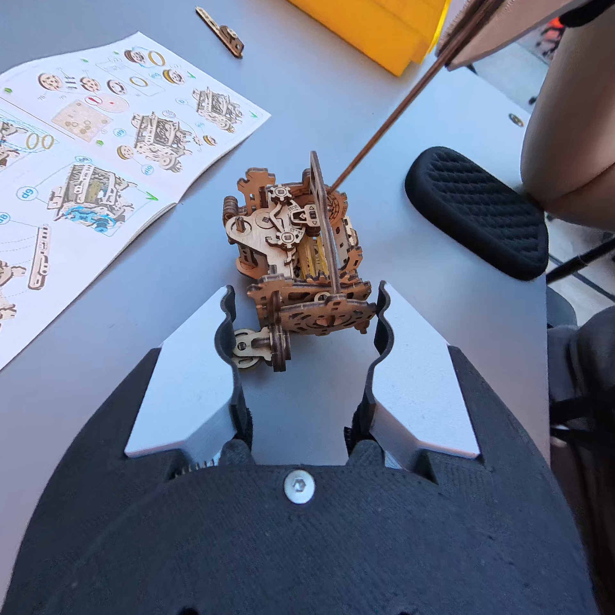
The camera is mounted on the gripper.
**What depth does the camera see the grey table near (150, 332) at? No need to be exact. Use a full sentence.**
Seen from the camera, the grey table near (150, 332) lies at a depth of 15 cm.

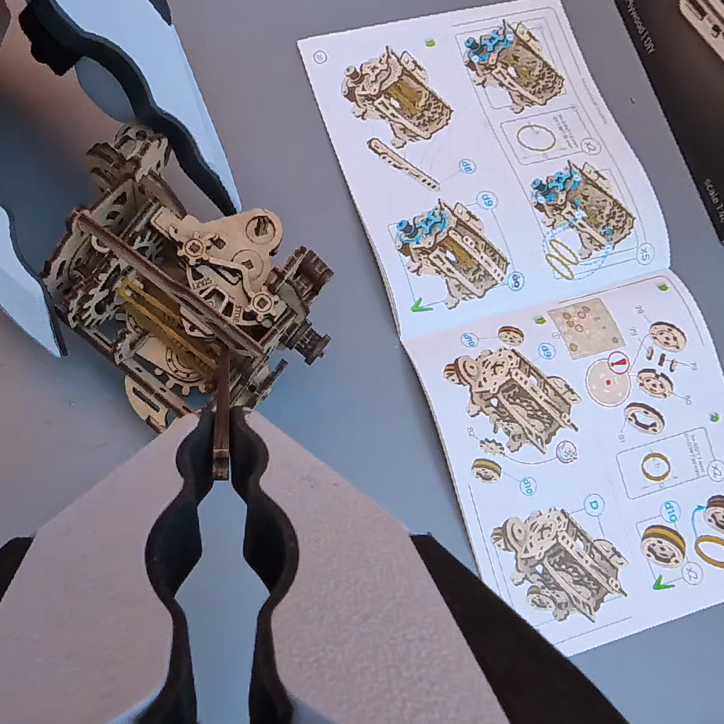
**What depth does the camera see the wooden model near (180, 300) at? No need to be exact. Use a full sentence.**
Seen from the camera, the wooden model near (180, 300) lies at a depth of 21 cm.

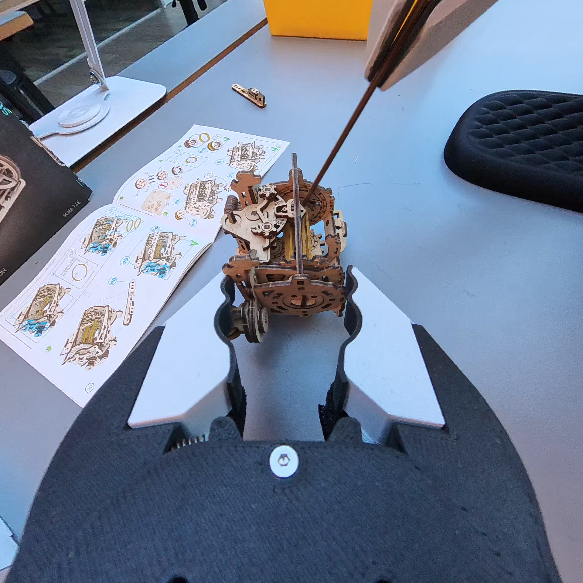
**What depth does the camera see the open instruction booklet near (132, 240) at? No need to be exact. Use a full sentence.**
Seen from the camera, the open instruction booklet near (132, 240) lies at a depth of 23 cm.

